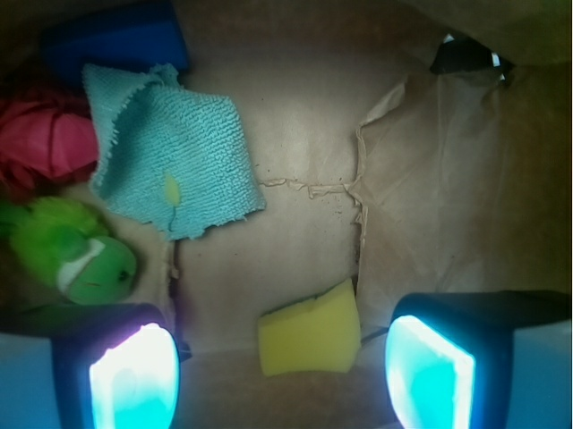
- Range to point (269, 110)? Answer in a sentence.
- Point (269, 110) sits about 0.160 m away.
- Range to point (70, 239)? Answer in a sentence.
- Point (70, 239) sits about 0.125 m away.
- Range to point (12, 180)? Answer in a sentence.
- Point (12, 180) sits about 0.121 m away.
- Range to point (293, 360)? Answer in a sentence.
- Point (293, 360) sits about 0.147 m away.
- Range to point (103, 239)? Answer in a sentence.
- Point (103, 239) sits about 0.134 m away.
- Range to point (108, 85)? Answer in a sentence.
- Point (108, 85) sits about 0.120 m away.
